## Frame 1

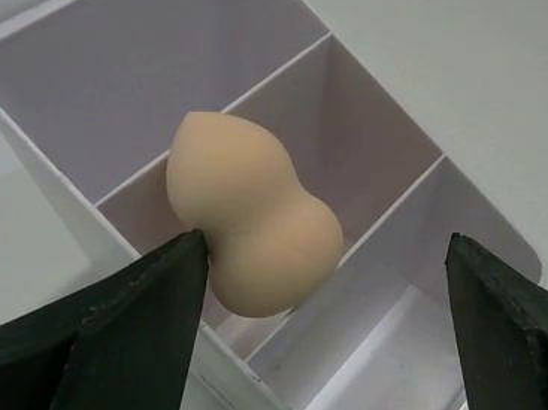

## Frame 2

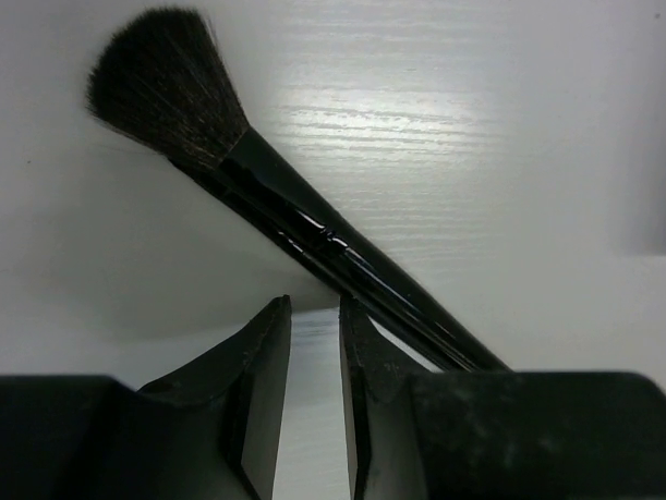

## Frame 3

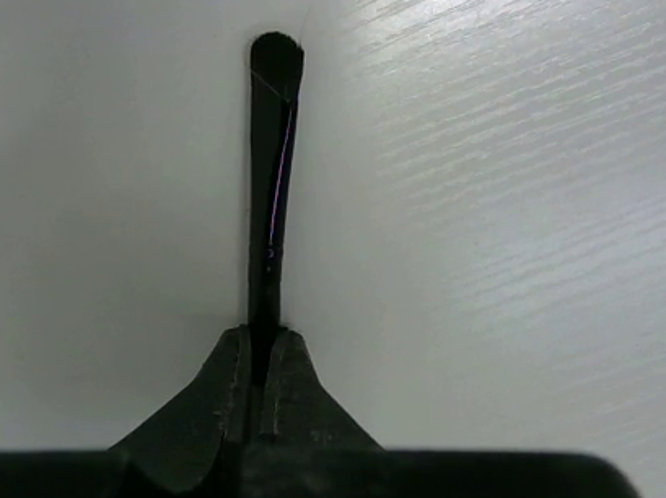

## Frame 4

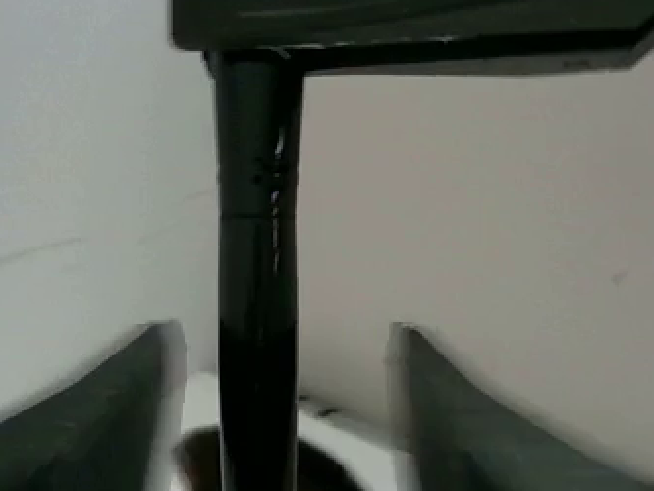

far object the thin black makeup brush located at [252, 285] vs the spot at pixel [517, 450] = The thin black makeup brush located at [252, 285].
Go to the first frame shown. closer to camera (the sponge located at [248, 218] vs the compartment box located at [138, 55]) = The sponge.
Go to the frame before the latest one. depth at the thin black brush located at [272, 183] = 13.4 cm.
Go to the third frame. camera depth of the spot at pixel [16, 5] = 11.7 cm.
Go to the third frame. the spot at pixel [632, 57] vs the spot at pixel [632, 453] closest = The spot at pixel [632, 57].
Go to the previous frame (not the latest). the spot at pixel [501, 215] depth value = 14.1 cm.
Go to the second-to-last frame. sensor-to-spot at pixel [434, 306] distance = 14.8 cm.
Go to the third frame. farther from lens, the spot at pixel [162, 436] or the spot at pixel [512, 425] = The spot at pixel [512, 425].
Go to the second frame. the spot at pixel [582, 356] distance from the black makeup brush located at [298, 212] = 14.8 cm.
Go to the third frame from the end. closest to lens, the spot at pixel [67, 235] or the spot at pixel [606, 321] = The spot at pixel [67, 235].
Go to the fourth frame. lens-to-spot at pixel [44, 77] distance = 43.3 cm.
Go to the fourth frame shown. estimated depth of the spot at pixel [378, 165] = 55.5 cm.
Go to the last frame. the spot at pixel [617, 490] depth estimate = 6.5 cm.
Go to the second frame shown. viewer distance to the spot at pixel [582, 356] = 19.1 cm.
